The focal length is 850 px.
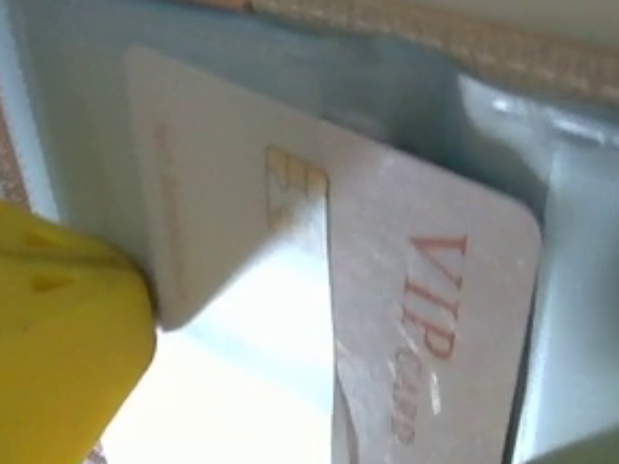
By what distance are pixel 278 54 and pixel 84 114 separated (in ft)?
0.129

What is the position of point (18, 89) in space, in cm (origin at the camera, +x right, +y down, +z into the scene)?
(-4.2, -2.1, 12.5)

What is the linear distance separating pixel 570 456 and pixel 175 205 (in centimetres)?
5.8

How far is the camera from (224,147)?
0.099 meters

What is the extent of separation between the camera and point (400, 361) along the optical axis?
9.5cm

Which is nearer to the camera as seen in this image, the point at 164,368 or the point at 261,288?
the point at 261,288

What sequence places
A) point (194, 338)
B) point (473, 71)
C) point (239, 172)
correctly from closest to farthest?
point (473, 71)
point (239, 172)
point (194, 338)

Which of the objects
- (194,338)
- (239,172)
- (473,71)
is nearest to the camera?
(473,71)

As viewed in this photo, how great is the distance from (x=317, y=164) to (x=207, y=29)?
2.0cm

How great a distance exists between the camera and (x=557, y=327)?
79 mm

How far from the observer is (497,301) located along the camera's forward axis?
82 mm

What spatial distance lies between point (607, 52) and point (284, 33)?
0.109 ft

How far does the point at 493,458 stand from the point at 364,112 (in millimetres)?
41

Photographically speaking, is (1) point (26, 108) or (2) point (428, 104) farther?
(1) point (26, 108)

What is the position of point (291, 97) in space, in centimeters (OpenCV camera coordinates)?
(-0.2, -1.4, 8.9)

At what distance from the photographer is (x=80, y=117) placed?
11.7 centimetres

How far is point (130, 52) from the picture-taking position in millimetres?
104

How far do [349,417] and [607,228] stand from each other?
0.154 ft

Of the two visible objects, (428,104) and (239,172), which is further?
(239,172)

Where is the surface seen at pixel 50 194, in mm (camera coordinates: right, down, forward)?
(-39, -6, 133)

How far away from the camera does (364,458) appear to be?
108 millimetres

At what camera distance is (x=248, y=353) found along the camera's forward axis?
0.115 m

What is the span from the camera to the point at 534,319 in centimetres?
8.0
